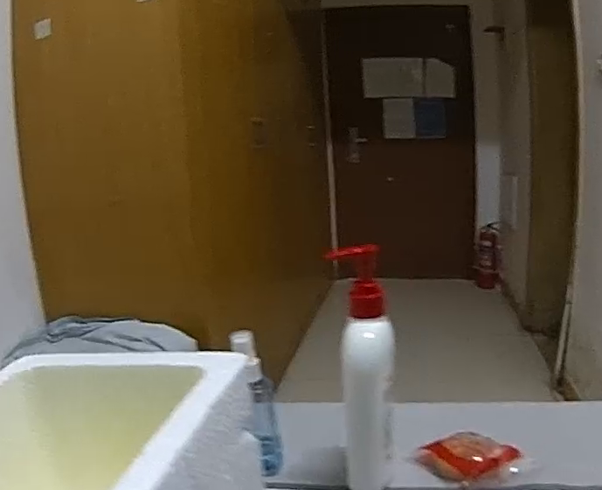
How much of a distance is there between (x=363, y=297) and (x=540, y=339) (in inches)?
103.41

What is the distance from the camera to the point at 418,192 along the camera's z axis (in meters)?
3.853

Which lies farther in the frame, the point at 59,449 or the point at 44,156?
the point at 44,156

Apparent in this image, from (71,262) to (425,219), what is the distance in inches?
110.92

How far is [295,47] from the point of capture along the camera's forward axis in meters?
2.881

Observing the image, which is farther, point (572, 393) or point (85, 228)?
point (572, 393)

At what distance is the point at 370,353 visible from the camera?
0.383 m

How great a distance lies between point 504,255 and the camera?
11.360ft

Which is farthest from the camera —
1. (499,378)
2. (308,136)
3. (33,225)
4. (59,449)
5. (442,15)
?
(442,15)

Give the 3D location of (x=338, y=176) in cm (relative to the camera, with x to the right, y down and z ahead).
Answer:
(27.1, -51.2, 394.4)

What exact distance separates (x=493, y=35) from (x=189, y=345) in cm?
320.4

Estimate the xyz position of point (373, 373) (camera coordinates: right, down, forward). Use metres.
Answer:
(0.053, 0.093, 0.382)

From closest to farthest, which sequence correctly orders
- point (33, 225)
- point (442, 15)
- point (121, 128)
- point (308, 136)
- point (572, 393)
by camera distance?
point (121, 128) < point (33, 225) < point (572, 393) < point (308, 136) < point (442, 15)

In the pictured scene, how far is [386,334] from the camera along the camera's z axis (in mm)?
393

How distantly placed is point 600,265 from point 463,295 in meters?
1.875

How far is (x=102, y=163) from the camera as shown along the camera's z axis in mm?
1497

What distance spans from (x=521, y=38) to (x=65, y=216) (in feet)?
8.216

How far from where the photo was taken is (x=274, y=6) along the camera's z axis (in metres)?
2.415

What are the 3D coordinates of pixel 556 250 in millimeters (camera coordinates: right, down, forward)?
(1333, -24, 2611)

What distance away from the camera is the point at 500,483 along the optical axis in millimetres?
396

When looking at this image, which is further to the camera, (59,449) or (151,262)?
(151,262)

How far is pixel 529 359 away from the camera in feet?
7.959

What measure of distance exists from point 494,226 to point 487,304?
2.335 feet
